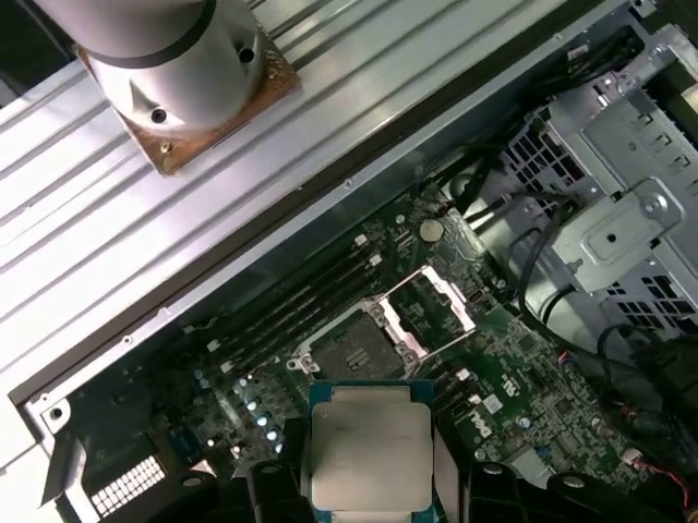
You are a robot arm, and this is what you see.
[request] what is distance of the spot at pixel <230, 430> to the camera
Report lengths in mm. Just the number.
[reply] 356
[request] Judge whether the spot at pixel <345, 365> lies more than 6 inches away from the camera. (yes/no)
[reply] Yes.
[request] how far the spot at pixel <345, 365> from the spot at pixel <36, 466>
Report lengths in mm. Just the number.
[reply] 211
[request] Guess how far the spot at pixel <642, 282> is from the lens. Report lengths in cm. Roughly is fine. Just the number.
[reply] 32
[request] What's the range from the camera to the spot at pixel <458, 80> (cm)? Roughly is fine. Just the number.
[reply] 23
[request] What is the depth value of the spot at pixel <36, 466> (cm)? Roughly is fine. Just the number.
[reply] 21
